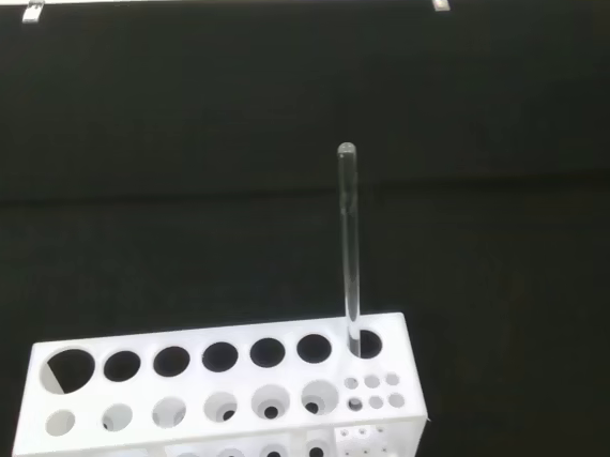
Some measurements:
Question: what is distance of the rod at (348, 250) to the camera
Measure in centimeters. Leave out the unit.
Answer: 33.1

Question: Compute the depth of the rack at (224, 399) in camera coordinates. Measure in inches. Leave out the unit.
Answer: 15.2

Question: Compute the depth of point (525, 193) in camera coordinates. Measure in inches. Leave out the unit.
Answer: 24.2

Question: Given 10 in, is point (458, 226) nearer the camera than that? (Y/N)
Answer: N

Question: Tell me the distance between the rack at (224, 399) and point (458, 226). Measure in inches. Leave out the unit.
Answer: 11.4

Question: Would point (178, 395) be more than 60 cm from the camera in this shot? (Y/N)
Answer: N

